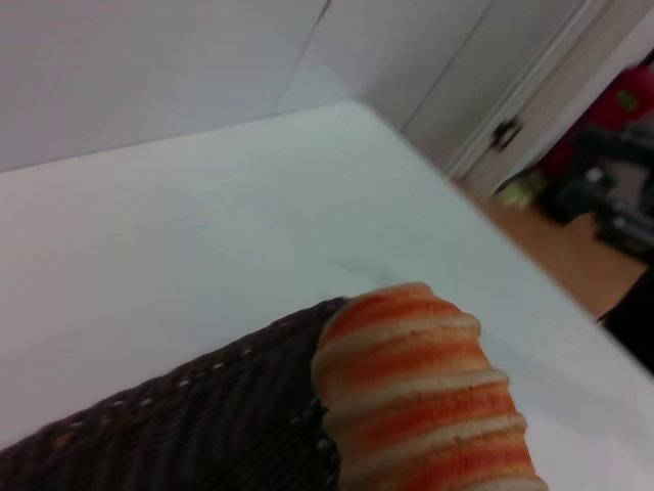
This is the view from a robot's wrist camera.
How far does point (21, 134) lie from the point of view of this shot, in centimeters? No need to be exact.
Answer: 46 cm
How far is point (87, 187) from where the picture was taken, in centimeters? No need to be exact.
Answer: 51 cm
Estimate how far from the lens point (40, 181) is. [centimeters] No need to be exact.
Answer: 49 cm
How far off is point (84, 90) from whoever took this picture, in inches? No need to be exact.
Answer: 19 in
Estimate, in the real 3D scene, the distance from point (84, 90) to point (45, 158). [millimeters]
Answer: 69 mm
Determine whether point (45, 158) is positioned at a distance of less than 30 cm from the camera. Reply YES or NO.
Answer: NO
